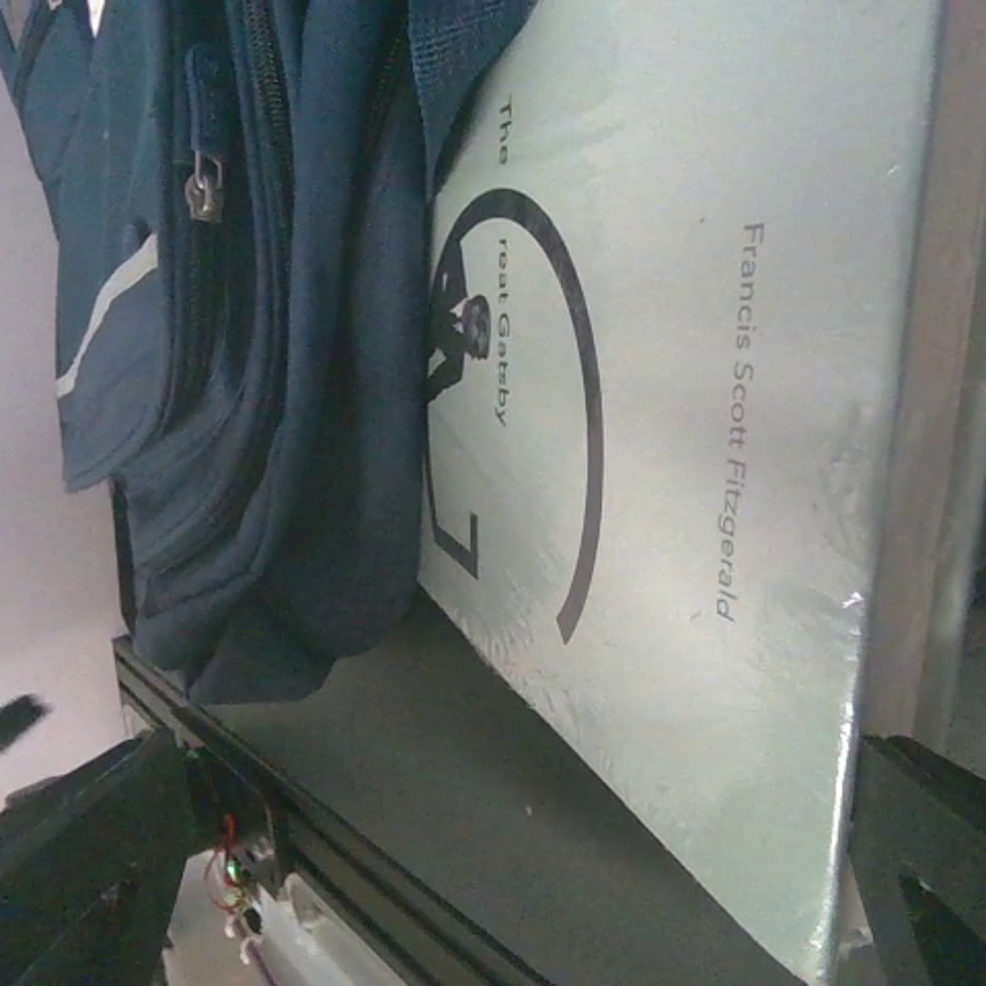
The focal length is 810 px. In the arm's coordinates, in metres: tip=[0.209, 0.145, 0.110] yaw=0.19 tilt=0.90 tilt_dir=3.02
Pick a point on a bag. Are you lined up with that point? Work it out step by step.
Bag: at (237, 155)
Where the gripper would land if it went straight down: (720, 682)
Gap right in the picture ~ -0.130 m
Gap up in the picture ~ 0.093 m
Picture right, in the arm's axes = (cos(yaw), sin(yaw)) = (cos(0.19), sin(0.19)) = (0.982, 0.189)
Picture up, in the arm's axes = (-sin(yaw), cos(yaw)) = (-0.189, 0.982)
Move = gap right * picture right + gap up * picture up = -0.130 * (0.982, 0.189) + 0.093 * (-0.189, 0.982) = (-0.145, 0.067) m
Goal = tip + move = (0.209, 0.145) + (-0.145, 0.067) = (0.064, 0.212) m
Length of the move = sqrt((-0.145)**2 + 0.067**2) = 0.160 m
Lined up (within 0.02 m)? 0.160 >= 0.02, so no
